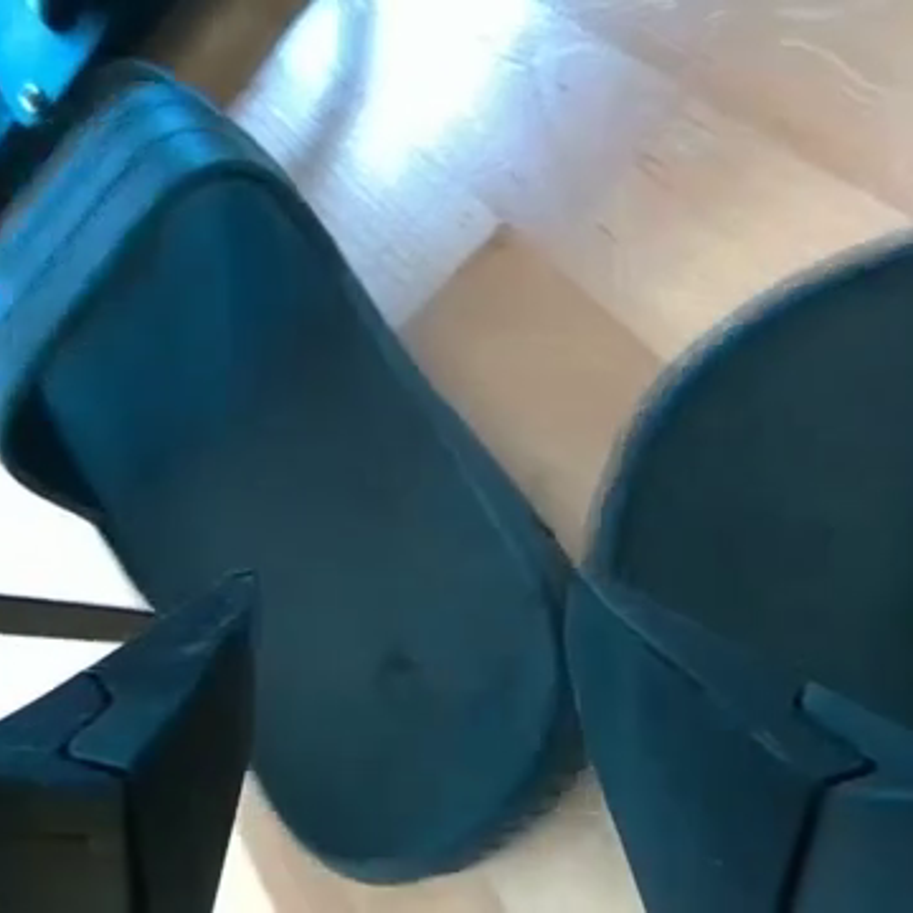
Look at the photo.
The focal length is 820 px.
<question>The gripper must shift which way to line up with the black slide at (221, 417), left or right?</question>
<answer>Left</answer>
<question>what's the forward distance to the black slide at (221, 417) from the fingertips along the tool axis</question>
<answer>Roughly 8.5 cm</answer>
